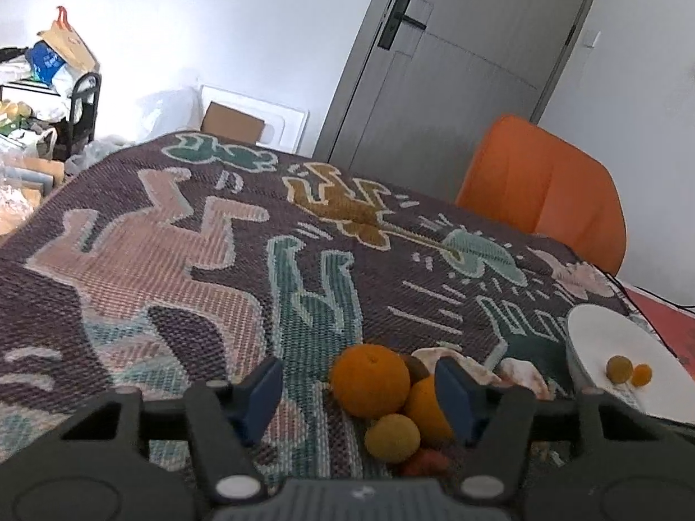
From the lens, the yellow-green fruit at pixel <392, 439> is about nineteen centimetres away.
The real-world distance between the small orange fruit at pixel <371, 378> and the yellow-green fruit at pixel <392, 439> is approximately three centimetres.
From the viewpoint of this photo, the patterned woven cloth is twenty-seven centimetres away.
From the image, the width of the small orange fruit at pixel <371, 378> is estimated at four centimetres.
